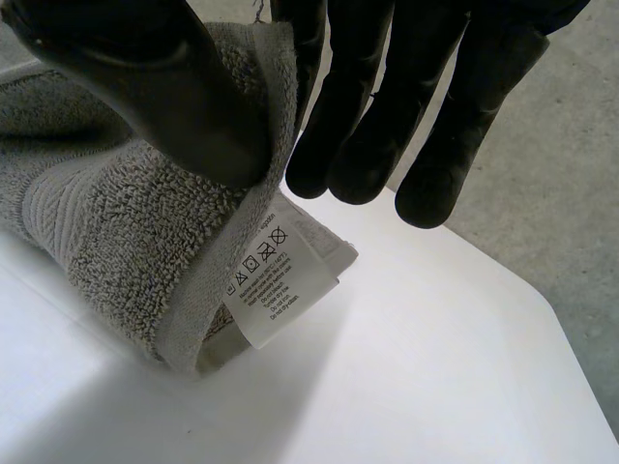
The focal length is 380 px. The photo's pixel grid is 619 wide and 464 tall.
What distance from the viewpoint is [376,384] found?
26.3 cm

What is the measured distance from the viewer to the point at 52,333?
0.183 m

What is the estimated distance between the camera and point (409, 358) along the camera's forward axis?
30.5 cm

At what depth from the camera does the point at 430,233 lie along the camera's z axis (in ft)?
1.931

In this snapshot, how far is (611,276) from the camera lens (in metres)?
0.603

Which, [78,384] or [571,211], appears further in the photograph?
[571,211]

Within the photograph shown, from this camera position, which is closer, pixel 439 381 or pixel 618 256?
pixel 439 381

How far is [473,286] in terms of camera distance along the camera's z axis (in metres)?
0.499

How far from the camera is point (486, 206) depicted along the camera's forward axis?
0.628 meters

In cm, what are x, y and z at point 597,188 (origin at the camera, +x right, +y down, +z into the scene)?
(43.9, -6.0, 56.8)

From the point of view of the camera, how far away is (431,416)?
0.874ft

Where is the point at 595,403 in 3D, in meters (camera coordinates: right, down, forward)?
(0.321, 0.194, 0.419)

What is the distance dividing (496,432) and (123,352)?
27.4cm

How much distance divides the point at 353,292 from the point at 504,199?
406mm

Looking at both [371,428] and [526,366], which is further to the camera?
[526,366]

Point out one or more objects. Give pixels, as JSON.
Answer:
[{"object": "white care label", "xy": [266, 291]}]

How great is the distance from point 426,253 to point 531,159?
0.808 feet
